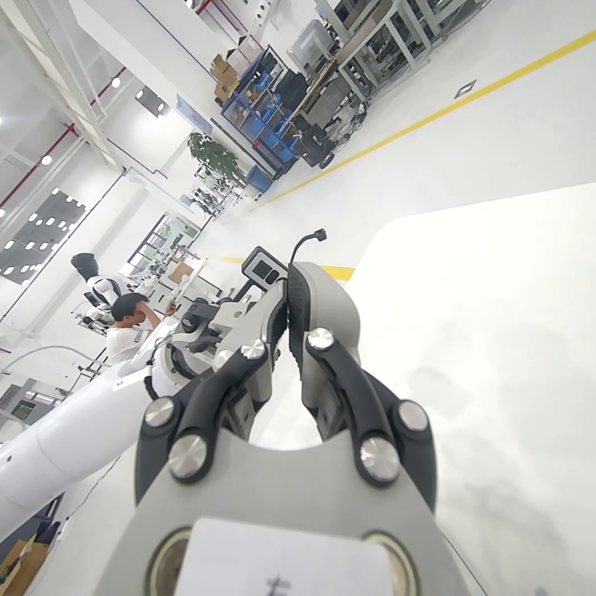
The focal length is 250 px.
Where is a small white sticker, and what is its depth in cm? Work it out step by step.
Pixel: (231, 557)
Endpoints: (185, 557), (387, 557)
Size in pixels = 387 - 185 = 202 px
Actual size ~ 3.4 cm
Depth = focal length * actual size / size in pixels = 250 * 3.4 / 202 = 4.2 cm
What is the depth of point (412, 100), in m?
2.513
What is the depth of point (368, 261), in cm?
50.2
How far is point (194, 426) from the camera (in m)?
0.061
